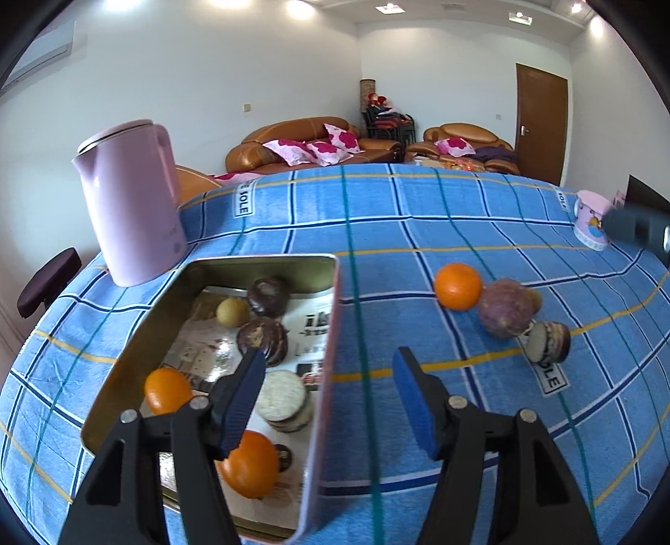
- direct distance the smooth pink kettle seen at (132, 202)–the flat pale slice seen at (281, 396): 11.6 in
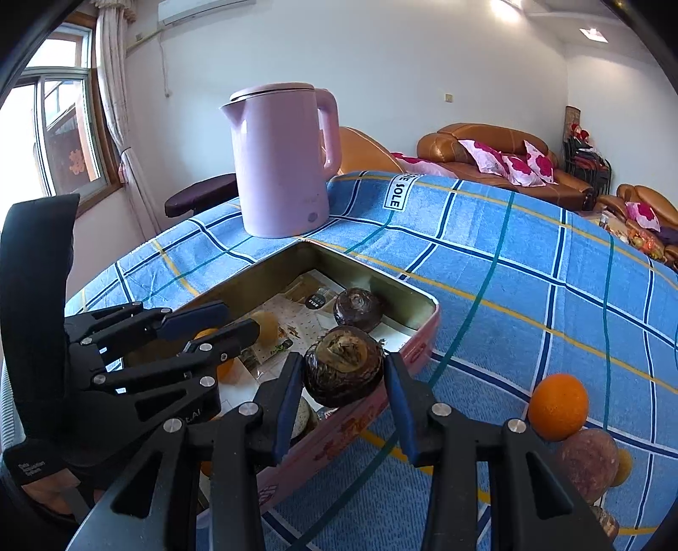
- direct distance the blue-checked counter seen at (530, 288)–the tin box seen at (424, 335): 6.8 in
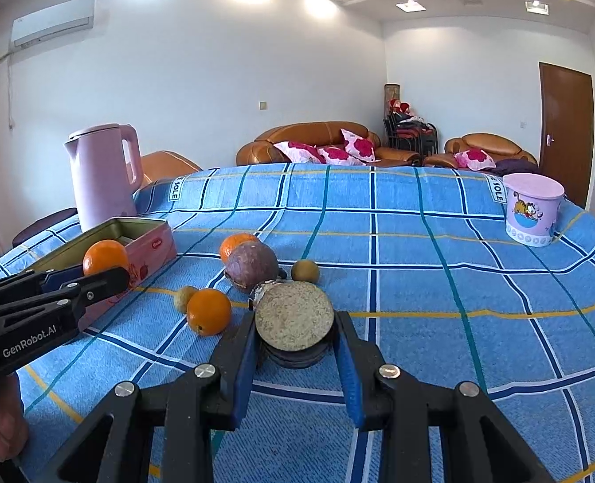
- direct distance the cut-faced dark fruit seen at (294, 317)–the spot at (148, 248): 9.9 in
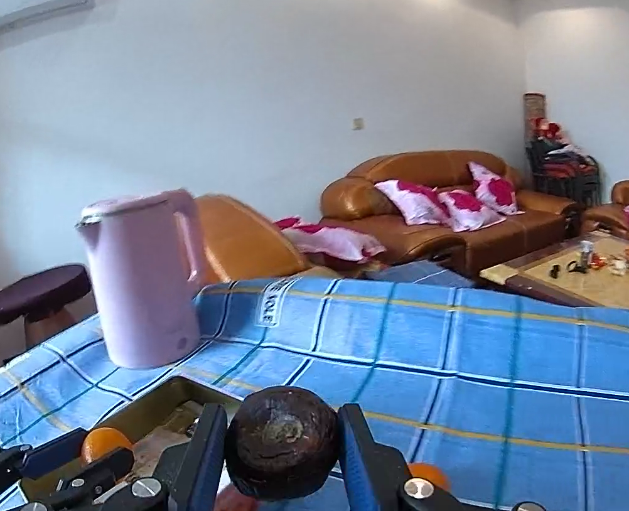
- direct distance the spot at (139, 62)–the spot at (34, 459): 94.0 in
